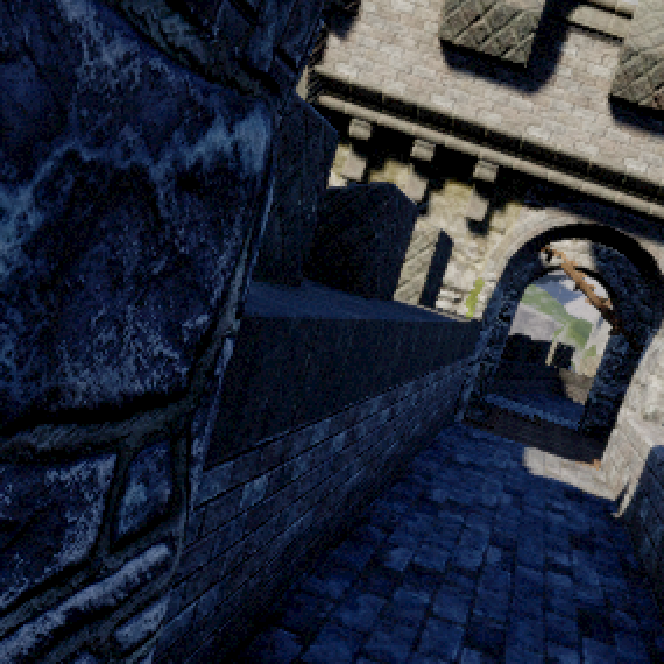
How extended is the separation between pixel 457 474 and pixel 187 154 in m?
7.12

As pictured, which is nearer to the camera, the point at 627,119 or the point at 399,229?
the point at 399,229

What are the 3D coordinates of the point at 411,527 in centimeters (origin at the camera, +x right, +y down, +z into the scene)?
(68, 167, 616)

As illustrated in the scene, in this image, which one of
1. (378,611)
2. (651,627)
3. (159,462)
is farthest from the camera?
(651,627)

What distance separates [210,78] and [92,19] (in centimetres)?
45

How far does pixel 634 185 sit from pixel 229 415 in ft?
32.1

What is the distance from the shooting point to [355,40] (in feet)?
39.4

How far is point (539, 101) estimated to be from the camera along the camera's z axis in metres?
11.2

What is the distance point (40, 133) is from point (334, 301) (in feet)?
10.8

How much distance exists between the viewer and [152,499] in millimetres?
2254

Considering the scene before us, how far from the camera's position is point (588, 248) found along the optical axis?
1903cm

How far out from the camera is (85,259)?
1.67 meters

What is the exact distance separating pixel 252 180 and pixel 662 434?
9.08m

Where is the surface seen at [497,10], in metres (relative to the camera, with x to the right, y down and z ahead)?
(2.39, -4.32, 10.95)

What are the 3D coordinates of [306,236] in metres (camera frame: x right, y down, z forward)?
(-0.11, -0.55, 4.93)

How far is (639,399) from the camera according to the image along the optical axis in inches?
452

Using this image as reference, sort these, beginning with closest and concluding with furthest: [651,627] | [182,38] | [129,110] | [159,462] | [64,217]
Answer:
1. [64,217]
2. [129,110]
3. [182,38]
4. [159,462]
5. [651,627]

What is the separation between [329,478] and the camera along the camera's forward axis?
4.60 meters

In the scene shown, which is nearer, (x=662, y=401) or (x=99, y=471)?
(x=99, y=471)

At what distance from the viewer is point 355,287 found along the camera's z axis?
22.0 feet

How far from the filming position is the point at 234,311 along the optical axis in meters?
2.43

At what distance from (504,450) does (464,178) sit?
430 cm

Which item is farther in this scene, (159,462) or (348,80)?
(348,80)
